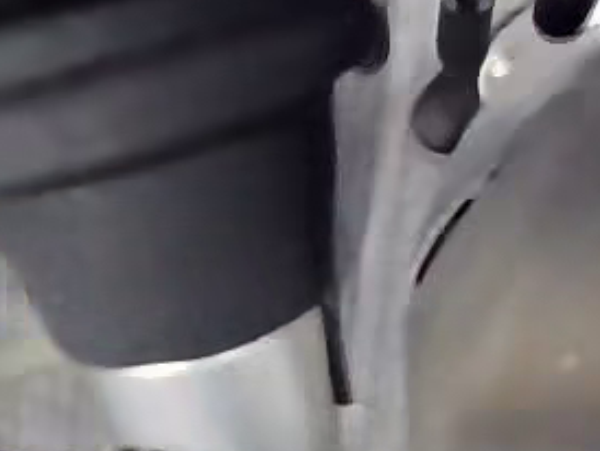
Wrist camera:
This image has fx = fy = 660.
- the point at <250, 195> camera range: 2.5 inches
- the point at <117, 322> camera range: 2.6 inches
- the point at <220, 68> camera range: 2.2 inches
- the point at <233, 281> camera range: 2.6 inches
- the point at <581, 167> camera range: 2.4 inches
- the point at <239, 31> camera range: 2.2 inches
